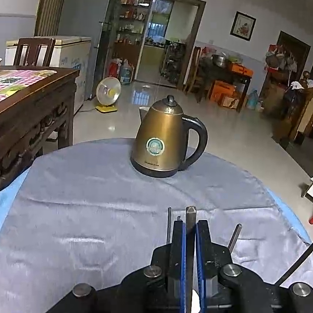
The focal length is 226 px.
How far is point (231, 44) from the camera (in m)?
4.225
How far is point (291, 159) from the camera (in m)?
2.846
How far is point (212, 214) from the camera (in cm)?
59.3
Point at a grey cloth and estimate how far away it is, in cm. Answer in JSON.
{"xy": [84, 204], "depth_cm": 50.1}
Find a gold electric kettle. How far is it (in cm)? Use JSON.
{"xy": [163, 141], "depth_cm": 62.6}
